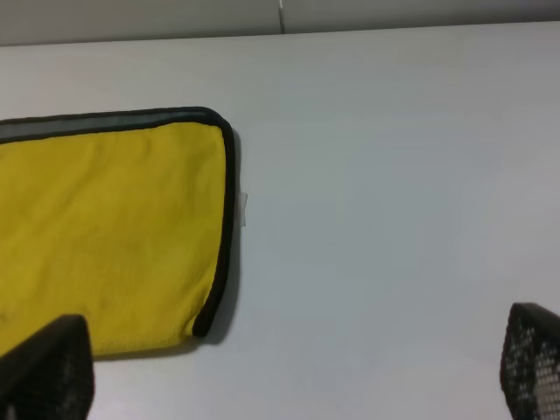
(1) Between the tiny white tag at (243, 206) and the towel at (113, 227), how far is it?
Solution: Approx. 11.5 cm
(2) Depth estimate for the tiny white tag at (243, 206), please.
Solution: Approx. 48.7 cm
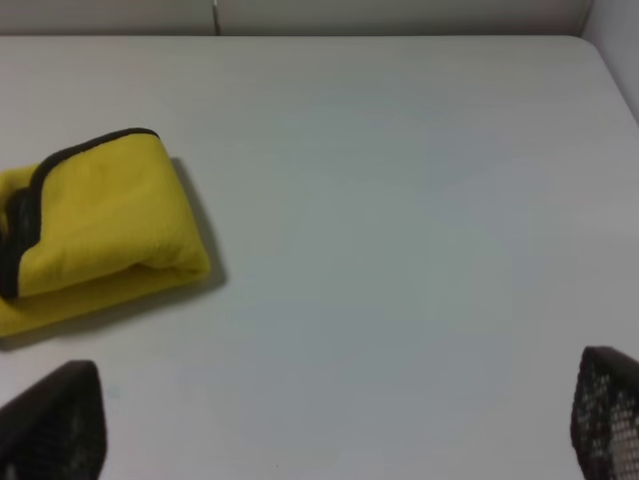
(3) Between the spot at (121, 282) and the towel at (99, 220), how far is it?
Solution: Approx. 4.6 cm
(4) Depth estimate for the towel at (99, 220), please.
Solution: Approx. 43.3 cm
